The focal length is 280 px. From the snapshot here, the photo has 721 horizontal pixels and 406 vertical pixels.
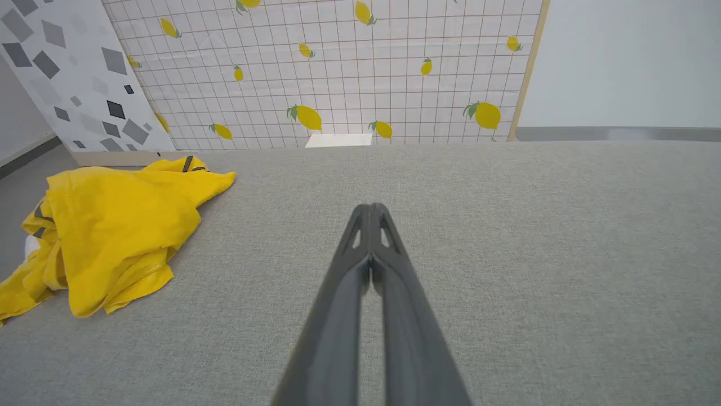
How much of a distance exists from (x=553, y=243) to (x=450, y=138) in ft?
2.39

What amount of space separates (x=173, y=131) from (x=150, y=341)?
1032mm

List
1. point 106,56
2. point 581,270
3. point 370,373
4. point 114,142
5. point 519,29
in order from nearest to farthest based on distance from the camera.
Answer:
1. point 370,373
2. point 581,270
3. point 519,29
4. point 106,56
5. point 114,142

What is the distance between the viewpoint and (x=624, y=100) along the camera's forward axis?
0.96 meters

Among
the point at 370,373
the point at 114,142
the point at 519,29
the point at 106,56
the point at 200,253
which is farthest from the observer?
the point at 114,142

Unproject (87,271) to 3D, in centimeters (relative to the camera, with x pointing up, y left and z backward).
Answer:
(-6.6, 22.6, -21.9)

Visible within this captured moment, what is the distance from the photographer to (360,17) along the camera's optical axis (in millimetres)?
741

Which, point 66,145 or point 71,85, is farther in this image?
point 66,145

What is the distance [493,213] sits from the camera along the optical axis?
28.3cm

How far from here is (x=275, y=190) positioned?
1.134 feet

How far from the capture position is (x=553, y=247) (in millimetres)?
245

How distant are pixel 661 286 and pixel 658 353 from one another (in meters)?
0.06

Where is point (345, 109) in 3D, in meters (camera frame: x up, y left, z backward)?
(0.275, 0.044, -0.904)

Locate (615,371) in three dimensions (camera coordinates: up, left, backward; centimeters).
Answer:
(-11.7, -16.7, -16.8)

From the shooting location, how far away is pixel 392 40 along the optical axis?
76.8 cm

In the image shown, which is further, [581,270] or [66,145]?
[66,145]

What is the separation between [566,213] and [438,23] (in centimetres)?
65.9

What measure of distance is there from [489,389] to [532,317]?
0.06 meters

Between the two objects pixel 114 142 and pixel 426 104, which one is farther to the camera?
pixel 114 142

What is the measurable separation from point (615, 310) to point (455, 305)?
0.12 m

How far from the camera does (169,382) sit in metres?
0.19

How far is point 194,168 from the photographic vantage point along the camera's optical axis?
0.36 metres

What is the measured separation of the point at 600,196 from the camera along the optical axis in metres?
0.29
